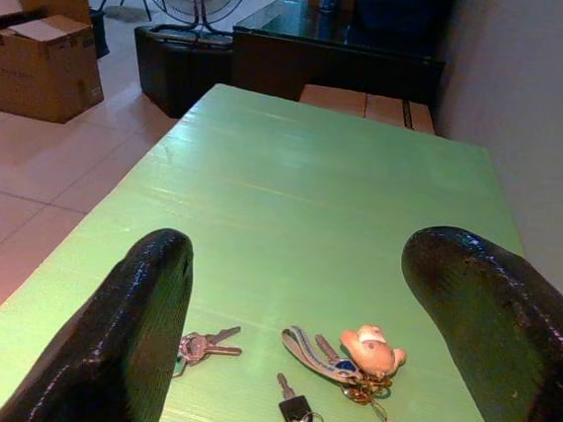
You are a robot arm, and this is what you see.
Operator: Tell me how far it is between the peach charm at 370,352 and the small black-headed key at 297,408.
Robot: 6 cm
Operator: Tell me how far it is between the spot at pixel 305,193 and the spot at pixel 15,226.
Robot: 99 cm
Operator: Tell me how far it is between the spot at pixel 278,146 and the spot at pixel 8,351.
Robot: 37 cm
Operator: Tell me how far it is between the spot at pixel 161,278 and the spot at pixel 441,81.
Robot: 101 cm
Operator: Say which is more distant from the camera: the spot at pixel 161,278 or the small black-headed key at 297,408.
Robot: the small black-headed key at 297,408
